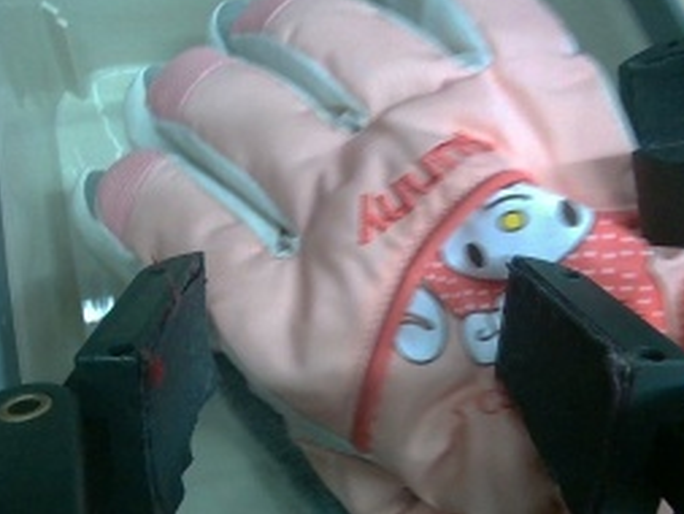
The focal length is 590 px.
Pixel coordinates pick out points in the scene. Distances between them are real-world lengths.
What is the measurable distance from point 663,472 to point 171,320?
6.2 cm

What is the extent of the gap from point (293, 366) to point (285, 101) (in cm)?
5.3

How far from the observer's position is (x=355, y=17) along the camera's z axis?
12.6cm

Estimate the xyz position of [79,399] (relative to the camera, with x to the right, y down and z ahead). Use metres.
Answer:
(-0.032, 0.017, 0.068)

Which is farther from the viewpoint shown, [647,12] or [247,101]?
[647,12]

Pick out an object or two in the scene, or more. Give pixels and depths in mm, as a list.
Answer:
- glove (377, 215): 96 mm

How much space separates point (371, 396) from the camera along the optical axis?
9.4cm

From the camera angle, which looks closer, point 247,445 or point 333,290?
point 333,290

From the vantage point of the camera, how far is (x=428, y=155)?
10.0cm

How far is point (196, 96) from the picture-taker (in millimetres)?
126

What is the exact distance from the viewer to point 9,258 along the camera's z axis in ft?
0.367

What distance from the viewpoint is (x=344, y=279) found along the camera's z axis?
0.094 metres

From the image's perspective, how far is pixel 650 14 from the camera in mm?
189

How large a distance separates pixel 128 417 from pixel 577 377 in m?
0.055

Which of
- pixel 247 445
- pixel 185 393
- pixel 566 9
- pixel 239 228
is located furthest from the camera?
pixel 566 9

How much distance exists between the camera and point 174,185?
0.114 meters

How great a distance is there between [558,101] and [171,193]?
0.074 metres

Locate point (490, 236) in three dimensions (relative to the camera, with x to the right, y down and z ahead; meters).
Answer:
(0.023, -0.003, 0.095)
